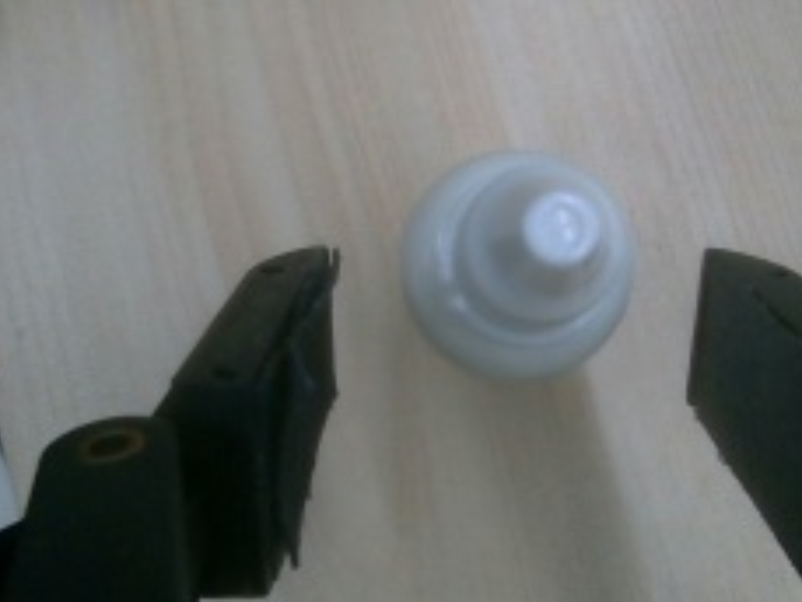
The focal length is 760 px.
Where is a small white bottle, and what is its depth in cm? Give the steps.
Location: (474, 271)
Edges: (404, 264), (632, 264)
Size in pixels = 632 − 404 = 228 px
Real size ≈ 4.3 cm
Depth = focal length × real size / size in pixels = 760 × 4.3 / 228 = 14.3 cm
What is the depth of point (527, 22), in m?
0.152
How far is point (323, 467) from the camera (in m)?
0.145
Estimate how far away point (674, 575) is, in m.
0.143
